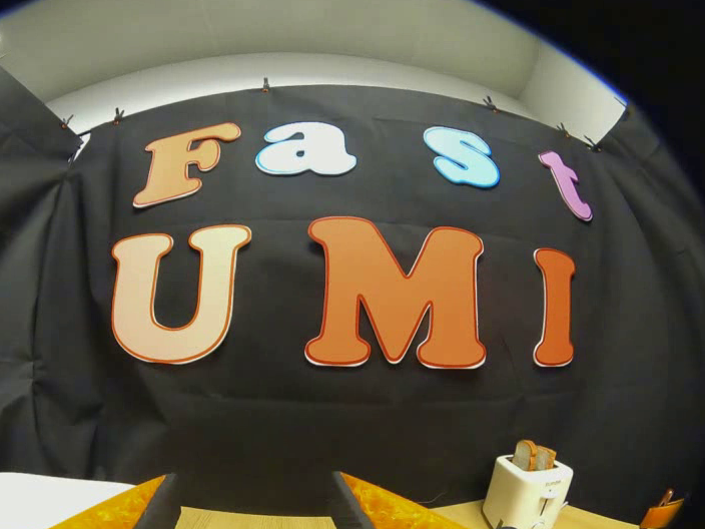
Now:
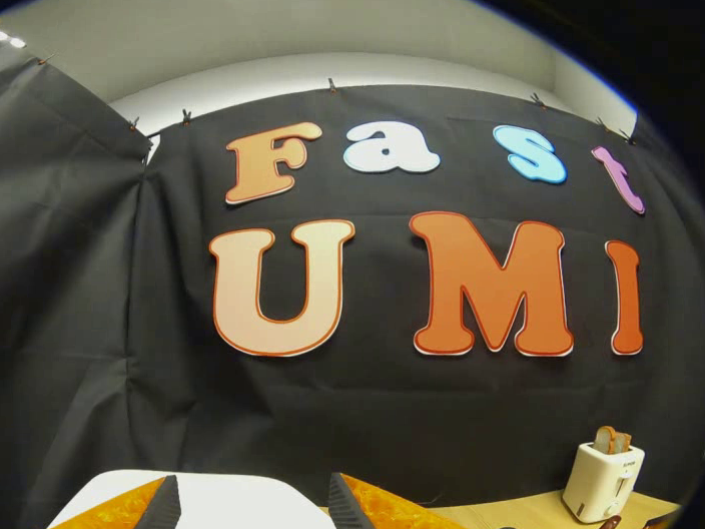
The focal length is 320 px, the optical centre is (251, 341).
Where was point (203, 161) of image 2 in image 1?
[122, 162]
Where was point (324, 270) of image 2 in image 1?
[217, 276]
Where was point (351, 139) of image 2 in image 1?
[269, 141]
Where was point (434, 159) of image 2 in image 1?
[350, 162]
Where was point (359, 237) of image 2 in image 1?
[255, 243]
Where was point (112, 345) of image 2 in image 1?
[20, 348]
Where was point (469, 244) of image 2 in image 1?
[371, 251]
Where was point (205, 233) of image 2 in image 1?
[112, 237]
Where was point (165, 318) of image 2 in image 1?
[70, 322]
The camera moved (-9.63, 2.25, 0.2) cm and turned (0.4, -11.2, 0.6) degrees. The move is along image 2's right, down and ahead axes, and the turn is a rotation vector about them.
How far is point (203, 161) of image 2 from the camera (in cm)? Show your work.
Same point in image 1: (122, 162)
Lens distortion: too large to triangulate
Estimated depth ≈ 87.1 cm
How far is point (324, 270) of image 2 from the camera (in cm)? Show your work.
Same point in image 1: (217, 276)
Lens distortion: too large to triangulate
Estimated depth ≈ 63.3 cm
